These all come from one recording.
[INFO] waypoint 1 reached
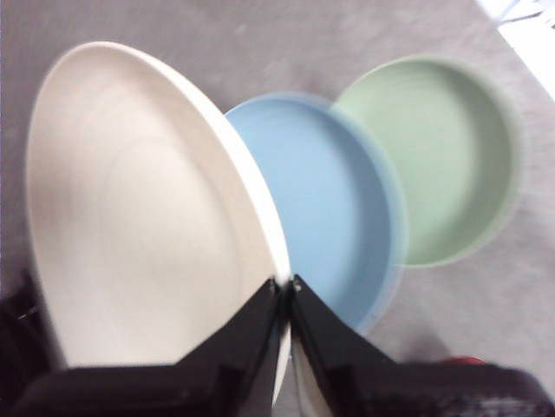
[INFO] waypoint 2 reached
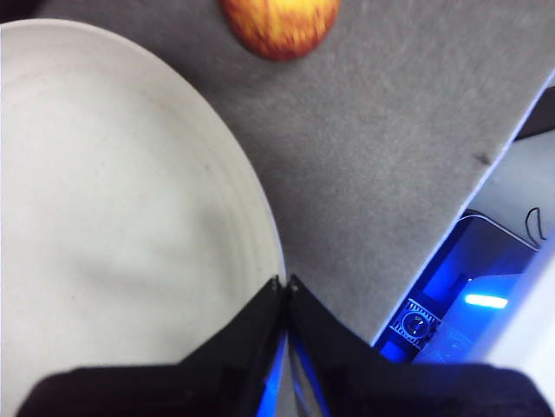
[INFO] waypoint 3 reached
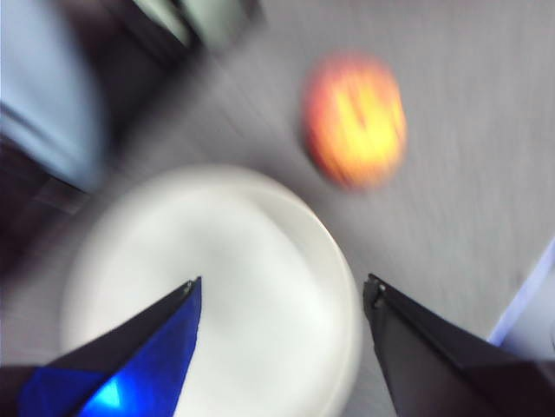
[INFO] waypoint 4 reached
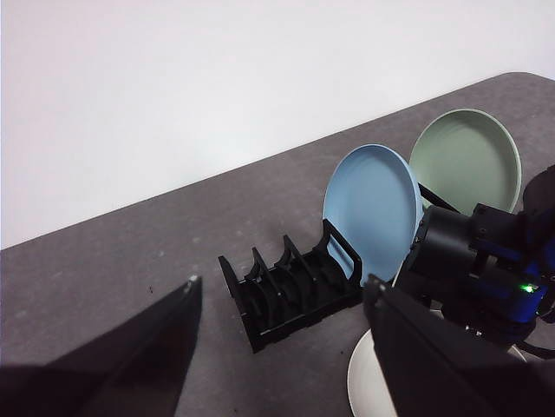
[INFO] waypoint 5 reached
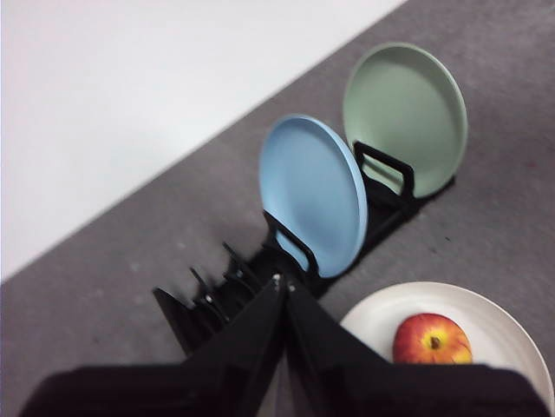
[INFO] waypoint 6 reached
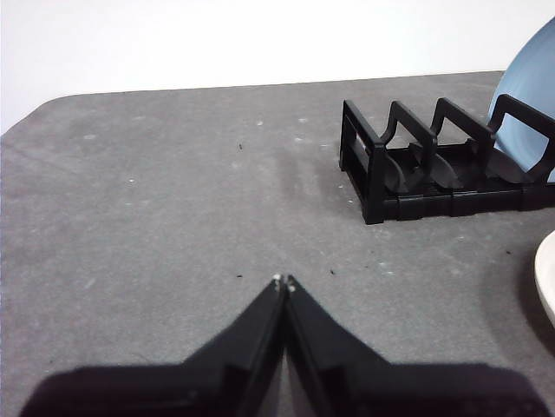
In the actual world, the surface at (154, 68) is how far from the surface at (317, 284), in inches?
23
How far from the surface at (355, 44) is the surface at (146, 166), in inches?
19
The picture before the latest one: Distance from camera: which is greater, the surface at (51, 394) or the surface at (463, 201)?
surface at (463, 201)
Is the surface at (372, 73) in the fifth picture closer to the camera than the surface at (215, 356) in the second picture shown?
No.
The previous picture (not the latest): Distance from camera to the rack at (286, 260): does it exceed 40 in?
No.
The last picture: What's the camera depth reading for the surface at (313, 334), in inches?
4
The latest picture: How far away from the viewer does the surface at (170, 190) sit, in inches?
17
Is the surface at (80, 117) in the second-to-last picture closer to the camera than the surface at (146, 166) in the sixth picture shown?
No.
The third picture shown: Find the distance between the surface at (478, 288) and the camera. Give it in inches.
11
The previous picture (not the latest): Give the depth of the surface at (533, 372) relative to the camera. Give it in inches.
14
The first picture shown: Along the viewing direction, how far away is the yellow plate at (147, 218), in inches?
7
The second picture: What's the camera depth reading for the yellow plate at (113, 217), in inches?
7
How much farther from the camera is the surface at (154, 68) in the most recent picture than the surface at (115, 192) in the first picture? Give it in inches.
20
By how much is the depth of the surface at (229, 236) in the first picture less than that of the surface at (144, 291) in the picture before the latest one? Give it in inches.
17
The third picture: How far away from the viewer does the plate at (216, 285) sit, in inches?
12
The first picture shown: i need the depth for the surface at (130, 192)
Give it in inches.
8
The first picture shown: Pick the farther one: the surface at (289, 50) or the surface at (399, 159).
surface at (289, 50)
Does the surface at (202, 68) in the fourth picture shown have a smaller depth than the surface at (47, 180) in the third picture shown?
No.
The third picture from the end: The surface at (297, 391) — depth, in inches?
19
